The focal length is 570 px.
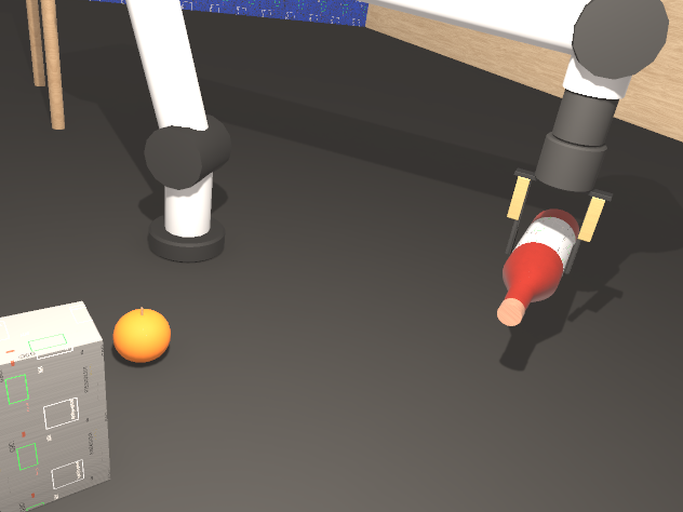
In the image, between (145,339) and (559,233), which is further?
(559,233)

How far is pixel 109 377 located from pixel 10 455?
0.651ft

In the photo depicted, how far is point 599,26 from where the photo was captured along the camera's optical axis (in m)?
0.615

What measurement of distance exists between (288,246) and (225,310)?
230 millimetres

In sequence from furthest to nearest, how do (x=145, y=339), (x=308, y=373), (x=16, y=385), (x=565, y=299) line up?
1. (x=565, y=299)
2. (x=308, y=373)
3. (x=145, y=339)
4. (x=16, y=385)

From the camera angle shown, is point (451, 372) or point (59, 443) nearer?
point (59, 443)

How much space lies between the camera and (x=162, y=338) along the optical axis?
0.677 meters

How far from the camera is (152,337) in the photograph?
0.667 m

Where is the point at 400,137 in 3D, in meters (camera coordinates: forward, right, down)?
(1.732, 0.180, -0.362)

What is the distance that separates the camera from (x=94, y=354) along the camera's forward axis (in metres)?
0.468

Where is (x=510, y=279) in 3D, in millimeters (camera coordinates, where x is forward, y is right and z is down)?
(758, 226, 31)

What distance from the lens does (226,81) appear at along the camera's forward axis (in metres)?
2.009

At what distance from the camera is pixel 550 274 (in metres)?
0.756

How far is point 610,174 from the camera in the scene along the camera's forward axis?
173.9cm

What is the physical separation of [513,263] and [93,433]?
0.550 meters

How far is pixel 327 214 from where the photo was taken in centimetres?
115.9

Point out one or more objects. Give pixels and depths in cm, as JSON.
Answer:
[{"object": "bottle", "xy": [537, 263], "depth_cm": 75.7}]

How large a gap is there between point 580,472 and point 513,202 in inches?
13.84
